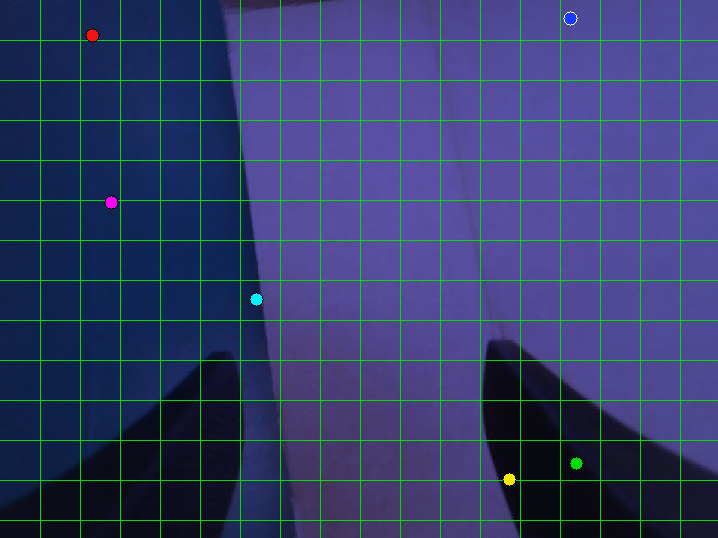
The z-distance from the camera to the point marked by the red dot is 31.1 cm.
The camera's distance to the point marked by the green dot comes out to 7.5 cm.
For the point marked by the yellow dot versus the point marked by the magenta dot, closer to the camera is the point marked by the yellow dot.
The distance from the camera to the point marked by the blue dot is 26.9 cm.
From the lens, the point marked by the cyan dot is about 27.1 cm away.
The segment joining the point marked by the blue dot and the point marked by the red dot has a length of 25.3 cm.
